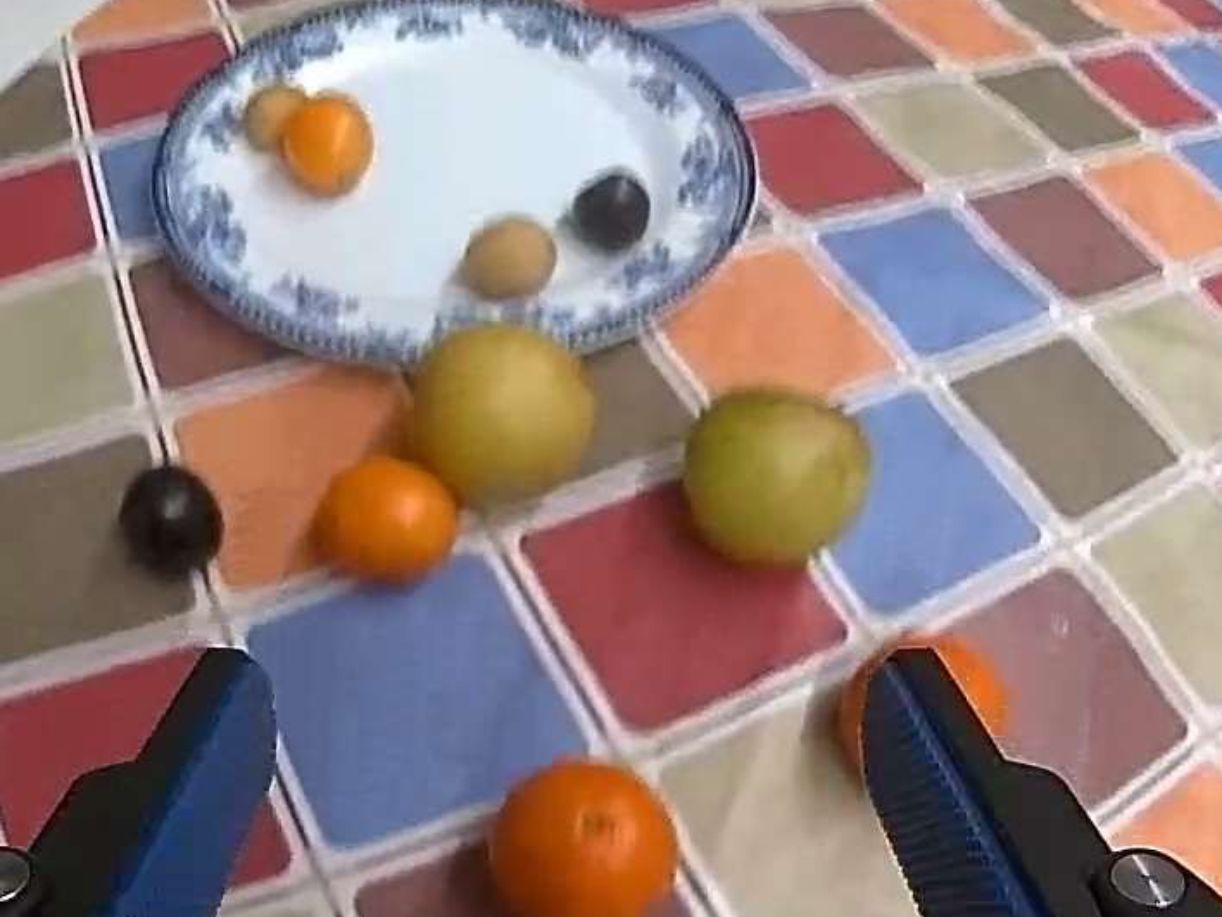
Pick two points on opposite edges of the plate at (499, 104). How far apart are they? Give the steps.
Real size ≈ 21.6 cm
Edge pixels: (156, 202), (751, 152)
Apparent size = √((751 − 156)² + (202 − 152)²) = 597 px
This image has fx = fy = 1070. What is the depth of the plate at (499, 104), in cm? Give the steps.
Depth = focal length × real size ÷ apparent size = 1070 × 21.6 ÷ 597 = 38.7 cm
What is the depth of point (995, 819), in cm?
8.3
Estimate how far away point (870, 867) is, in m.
0.230
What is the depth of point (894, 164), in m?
0.416
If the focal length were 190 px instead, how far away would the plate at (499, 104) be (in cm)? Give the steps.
Depth = focal length × real size ÷ apparent size = 190 × 21.6 ÷ 597 = 6.9 cm
